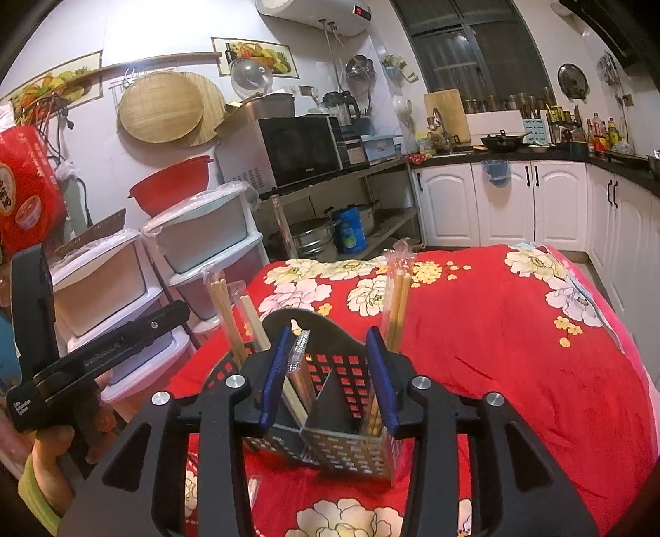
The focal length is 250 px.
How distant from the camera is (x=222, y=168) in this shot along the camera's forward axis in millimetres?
938

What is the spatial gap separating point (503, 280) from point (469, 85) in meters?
2.16

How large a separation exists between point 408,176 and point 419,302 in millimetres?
1425

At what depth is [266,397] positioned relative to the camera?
2.95 inches

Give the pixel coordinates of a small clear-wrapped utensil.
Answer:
(298,351)

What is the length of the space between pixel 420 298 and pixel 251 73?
4.253 ft

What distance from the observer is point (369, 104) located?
169.3 centimetres

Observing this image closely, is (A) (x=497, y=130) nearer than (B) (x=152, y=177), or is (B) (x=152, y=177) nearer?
(B) (x=152, y=177)

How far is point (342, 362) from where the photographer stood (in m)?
0.21

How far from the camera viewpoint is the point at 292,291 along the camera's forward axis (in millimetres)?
566

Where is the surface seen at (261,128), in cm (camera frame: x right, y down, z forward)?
(-21.9, -47.4, 72.7)

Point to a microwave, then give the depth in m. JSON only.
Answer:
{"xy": [301, 148], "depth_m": 0.876}

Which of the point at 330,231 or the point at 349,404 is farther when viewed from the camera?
the point at 330,231

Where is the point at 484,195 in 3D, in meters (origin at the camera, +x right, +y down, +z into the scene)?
(1.004, -0.485, 1.346)

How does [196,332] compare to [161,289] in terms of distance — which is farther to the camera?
[196,332]

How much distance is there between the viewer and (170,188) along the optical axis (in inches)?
23.39

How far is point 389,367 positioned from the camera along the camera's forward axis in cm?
8.9

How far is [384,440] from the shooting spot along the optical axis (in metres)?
0.13

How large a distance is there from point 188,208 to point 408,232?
150.1 centimetres
